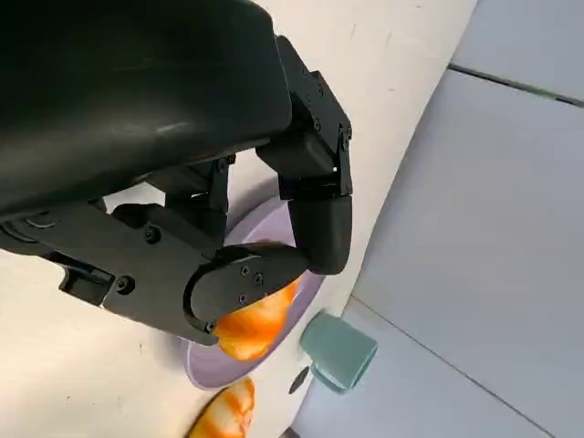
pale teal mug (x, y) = (339, 350)
